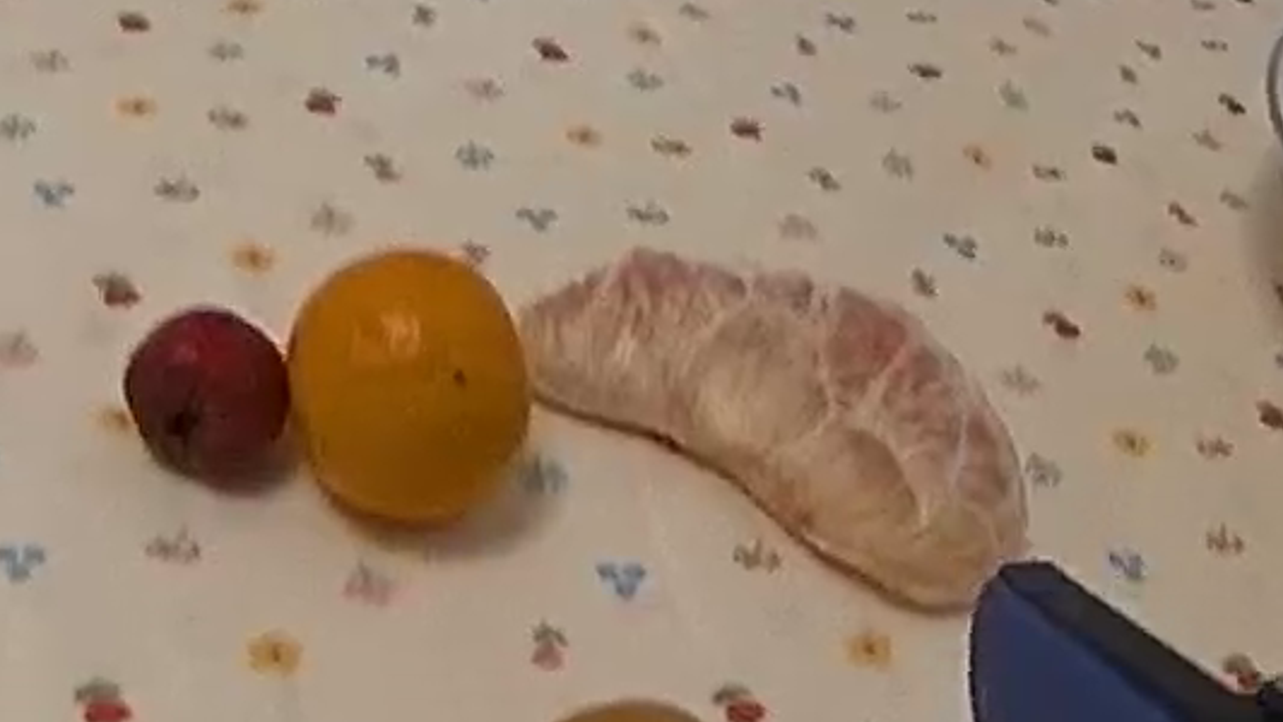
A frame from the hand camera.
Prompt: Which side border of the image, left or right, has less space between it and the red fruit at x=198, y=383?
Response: Left.

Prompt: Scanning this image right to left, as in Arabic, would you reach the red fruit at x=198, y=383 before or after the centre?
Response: After.

